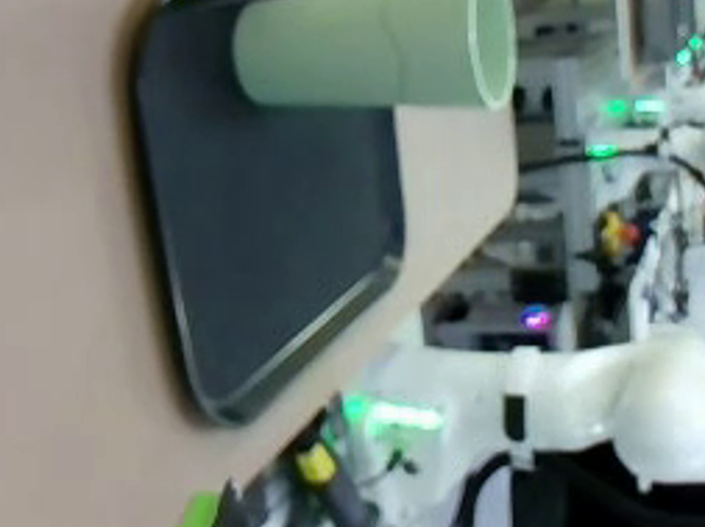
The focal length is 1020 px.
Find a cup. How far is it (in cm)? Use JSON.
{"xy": [430, 37], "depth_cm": 56.8}
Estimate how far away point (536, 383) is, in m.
1.084
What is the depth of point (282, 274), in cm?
66.8
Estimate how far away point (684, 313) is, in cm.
275.5
